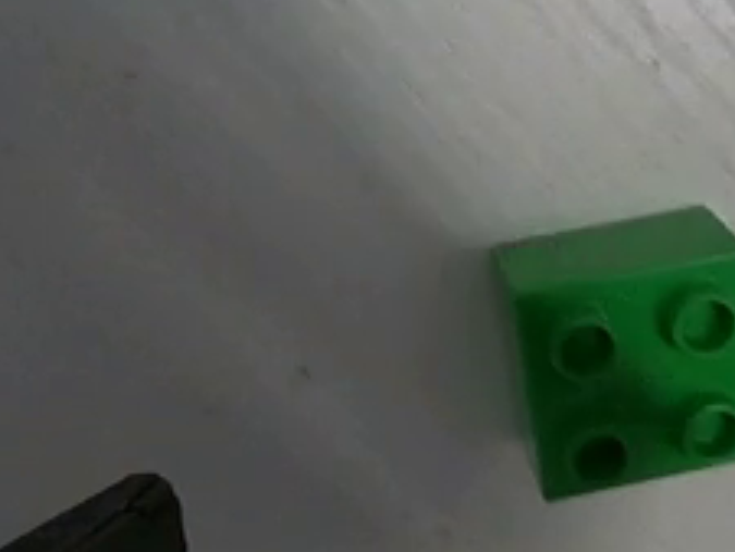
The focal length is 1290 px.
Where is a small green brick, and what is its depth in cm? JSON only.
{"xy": [632, 311], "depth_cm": 16.6}
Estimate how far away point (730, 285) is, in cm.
16.7
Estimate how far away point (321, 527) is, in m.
0.19
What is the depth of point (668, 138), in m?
0.18
